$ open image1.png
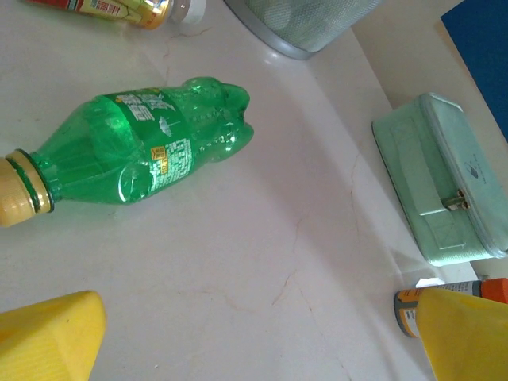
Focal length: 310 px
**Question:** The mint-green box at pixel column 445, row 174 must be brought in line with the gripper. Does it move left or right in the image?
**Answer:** Left.

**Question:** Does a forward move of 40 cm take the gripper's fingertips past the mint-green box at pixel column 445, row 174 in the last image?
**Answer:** Yes.

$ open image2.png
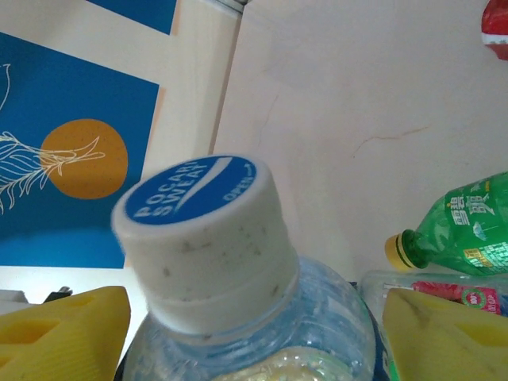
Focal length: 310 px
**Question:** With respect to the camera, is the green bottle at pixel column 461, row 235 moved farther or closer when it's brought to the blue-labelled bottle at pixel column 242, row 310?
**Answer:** Closer.

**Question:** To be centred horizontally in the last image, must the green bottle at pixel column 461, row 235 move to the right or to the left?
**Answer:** Left.

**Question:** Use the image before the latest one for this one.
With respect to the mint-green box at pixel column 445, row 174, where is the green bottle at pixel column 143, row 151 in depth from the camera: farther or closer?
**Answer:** Closer.

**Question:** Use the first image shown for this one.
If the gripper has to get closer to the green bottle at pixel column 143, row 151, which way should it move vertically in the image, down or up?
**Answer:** Up.

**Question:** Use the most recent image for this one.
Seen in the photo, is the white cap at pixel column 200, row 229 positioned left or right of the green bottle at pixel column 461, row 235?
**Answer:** Left.

